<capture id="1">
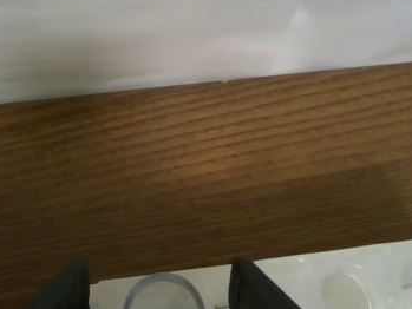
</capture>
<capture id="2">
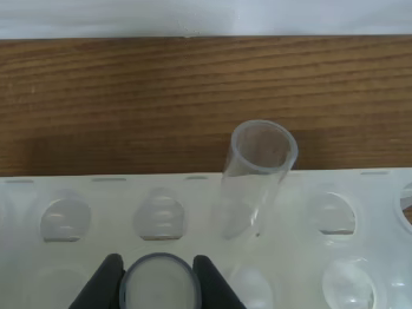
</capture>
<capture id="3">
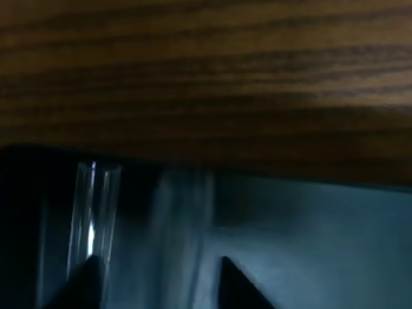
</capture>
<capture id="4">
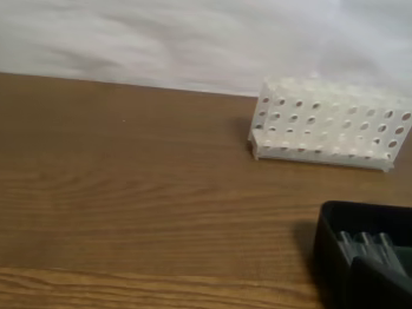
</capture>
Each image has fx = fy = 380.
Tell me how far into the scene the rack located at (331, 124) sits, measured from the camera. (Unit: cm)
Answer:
48.4 centimeters
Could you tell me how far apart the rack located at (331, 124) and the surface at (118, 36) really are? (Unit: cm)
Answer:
33.2 centimeters
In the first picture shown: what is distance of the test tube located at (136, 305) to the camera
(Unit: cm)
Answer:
19.4 centimeters
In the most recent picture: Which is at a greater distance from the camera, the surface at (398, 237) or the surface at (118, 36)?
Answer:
The surface at (118, 36)
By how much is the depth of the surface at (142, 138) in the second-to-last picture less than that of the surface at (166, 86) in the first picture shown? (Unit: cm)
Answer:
11.5 centimeters
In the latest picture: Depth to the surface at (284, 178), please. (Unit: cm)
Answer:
46.3 centimeters
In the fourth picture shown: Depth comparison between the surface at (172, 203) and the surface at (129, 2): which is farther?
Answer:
The surface at (129, 2)
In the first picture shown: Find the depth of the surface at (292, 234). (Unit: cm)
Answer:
22.7 centimeters
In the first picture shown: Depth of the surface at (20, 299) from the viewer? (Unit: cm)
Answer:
18.9 centimeters
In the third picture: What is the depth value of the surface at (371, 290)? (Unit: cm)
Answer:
16.2 centimeters
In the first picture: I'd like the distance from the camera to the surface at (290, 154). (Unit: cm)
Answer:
25.3 centimeters
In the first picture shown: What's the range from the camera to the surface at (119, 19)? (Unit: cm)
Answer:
20.7 centimeters
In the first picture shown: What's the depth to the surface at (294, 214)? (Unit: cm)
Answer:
23.3 centimeters
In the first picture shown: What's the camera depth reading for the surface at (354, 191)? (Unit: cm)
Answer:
24.6 centimeters
